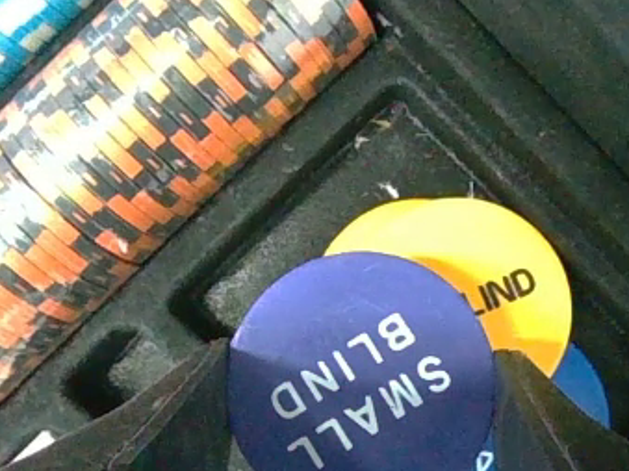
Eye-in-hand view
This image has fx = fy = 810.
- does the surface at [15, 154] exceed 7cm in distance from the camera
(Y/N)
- Y
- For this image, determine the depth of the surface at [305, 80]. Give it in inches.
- Depth: 6.1in.
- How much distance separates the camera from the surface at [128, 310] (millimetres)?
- 168mm, roughly.
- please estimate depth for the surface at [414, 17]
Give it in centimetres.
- Roughly 14.9cm.
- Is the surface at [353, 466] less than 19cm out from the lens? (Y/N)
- Y
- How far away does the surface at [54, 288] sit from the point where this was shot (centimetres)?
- The depth is 15.4cm.
